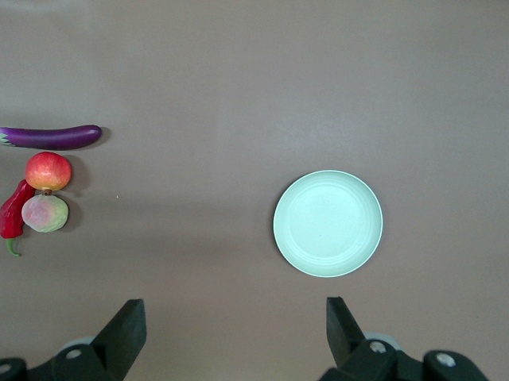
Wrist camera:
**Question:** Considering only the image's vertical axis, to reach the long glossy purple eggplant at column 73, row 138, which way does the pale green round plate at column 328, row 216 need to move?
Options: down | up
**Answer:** up

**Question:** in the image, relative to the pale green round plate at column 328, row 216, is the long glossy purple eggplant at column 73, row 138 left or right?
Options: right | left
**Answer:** left

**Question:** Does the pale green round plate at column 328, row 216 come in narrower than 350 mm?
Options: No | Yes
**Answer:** Yes

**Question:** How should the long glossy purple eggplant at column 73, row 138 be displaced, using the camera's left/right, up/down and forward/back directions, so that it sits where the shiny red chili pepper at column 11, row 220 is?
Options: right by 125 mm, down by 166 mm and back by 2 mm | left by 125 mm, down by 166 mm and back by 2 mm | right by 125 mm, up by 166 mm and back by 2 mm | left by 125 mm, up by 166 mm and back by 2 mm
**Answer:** left by 125 mm, down by 166 mm and back by 2 mm

